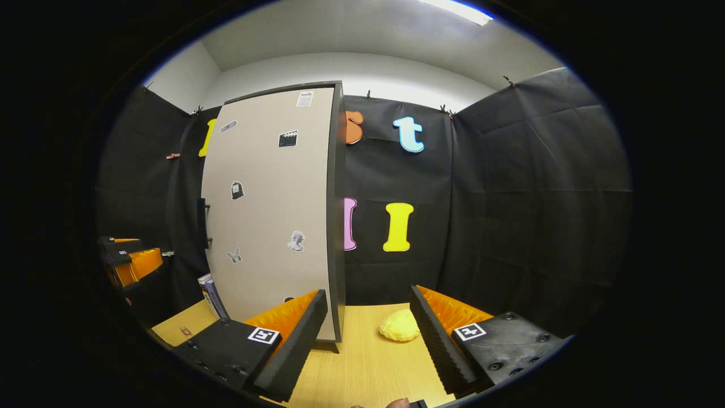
Question: Need depth of pixel [384, 199] from the camera. Tell me briefly.
Answer: Maybe 100.4 centimeters.

Question: Let me know the depth of pixel [362, 105]. Tell me briefly.
Answer: I'd estimate 95.2 centimeters.

Question: Find the distance between pixel [414, 106] and the camera. Tell me briefly.
Answer: Its depth is about 101.4 centimeters.

Question: please estimate depth for pixel [433, 211]
Tell me briefly.
Answer: It's about 105.8 centimeters away.

Question: Work out how far pixel [413, 185] is from the camera's viewpoint. Tell me briefly.
Answer: The camera is 102.7 centimeters from pixel [413, 185].

